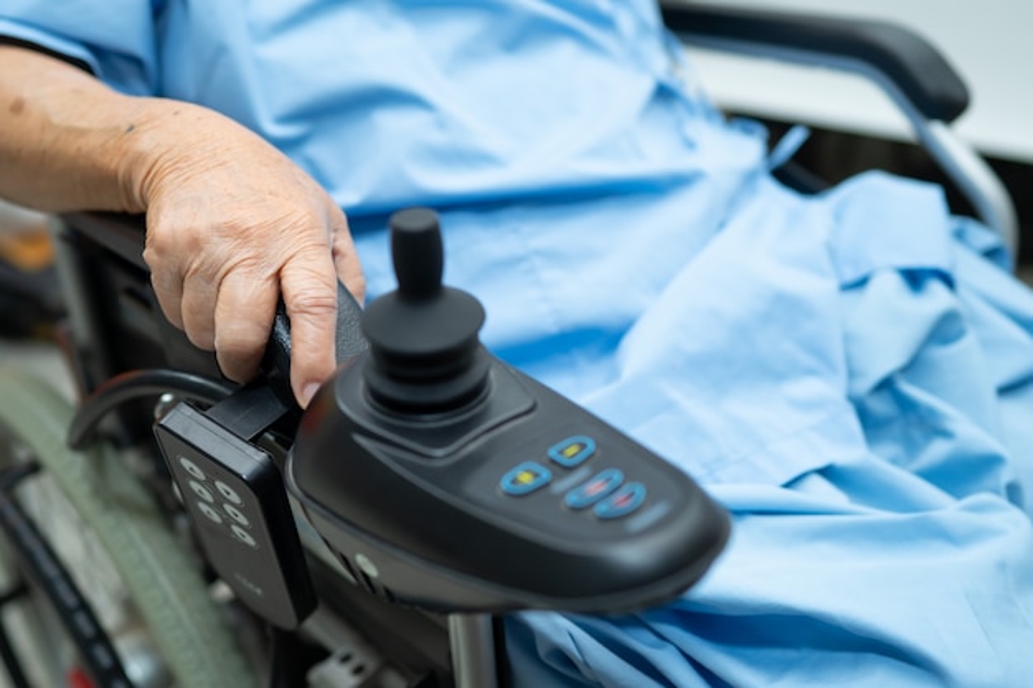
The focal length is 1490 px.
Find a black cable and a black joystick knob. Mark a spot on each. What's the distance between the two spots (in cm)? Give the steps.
Black cable: pixel (136, 391), depth ≈ 65.1 cm
Black joystick knob: pixel (423, 327), depth ≈ 48.9 cm
Difference in the image plane ≈ 13.8 cm
Depth difference = 65.1 - 48.9 = 16.2 cm
Straight-line distance = sqrt(difference in the image plane^2 + depth difference^2) = sqrt(13.8^2 + 16.2^2) = 21.3 cm
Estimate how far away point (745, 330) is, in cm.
74.1
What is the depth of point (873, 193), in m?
0.870
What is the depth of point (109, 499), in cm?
77.1
